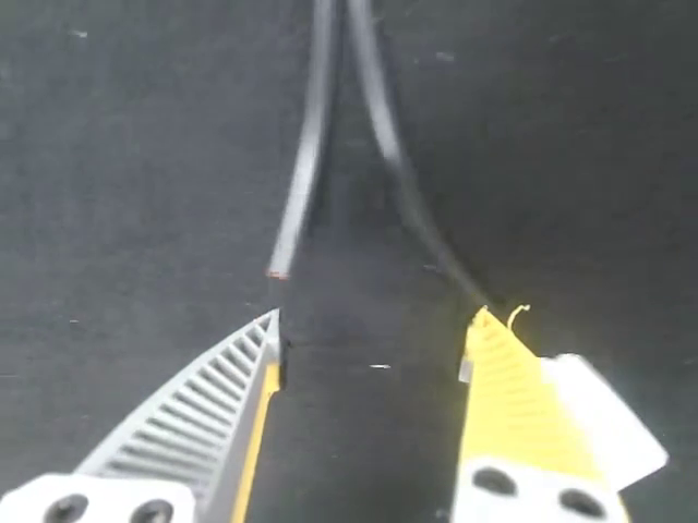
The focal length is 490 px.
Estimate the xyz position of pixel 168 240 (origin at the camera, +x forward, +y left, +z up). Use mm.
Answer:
(149, 50, 4)

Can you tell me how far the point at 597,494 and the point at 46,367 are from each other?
0.163m

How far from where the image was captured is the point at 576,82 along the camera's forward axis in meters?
0.139

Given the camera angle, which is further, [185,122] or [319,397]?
[319,397]

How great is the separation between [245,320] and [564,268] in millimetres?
105

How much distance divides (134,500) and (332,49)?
0.111m

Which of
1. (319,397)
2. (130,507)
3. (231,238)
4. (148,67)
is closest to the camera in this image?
(130,507)

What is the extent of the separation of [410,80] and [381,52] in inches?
0.43

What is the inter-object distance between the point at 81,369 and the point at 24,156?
72mm

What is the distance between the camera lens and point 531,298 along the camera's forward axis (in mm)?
166

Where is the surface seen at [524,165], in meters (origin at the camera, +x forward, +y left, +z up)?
(0.148, -0.056, 0.027)

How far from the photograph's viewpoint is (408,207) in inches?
5.92

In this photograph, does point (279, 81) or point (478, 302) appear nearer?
point (279, 81)

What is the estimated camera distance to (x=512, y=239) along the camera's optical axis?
0.157 metres

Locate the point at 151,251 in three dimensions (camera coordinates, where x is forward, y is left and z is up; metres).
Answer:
(0.150, 0.056, 0.001)

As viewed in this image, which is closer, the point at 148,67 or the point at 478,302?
the point at 148,67

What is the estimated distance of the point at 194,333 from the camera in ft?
0.535

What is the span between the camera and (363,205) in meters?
0.149

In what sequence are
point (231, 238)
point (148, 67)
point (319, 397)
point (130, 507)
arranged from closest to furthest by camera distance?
point (130, 507) < point (148, 67) < point (231, 238) < point (319, 397)

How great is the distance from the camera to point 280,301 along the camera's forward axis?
0.526 ft

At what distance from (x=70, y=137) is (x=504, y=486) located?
5.24 inches

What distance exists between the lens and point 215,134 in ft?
0.453

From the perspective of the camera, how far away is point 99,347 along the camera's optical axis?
0.163 m
